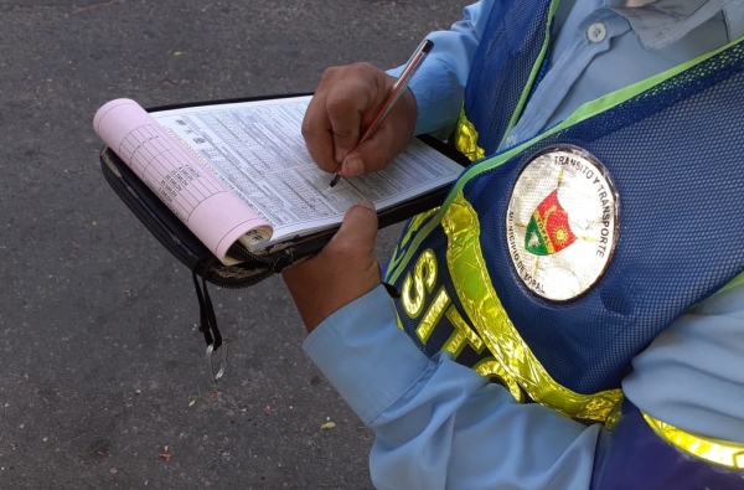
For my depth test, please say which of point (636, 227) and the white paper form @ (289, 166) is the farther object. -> The white paper form @ (289, 166), it's more distant.
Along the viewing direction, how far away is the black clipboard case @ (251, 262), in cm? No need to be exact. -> I'd estimate 86 cm.
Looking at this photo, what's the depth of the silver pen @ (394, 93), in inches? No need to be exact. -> I'd estimate 39 in.
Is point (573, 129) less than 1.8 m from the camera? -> yep
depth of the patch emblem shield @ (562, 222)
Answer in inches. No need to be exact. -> The camera is 33 in from the patch emblem shield @ (562, 222).
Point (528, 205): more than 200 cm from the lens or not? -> nope
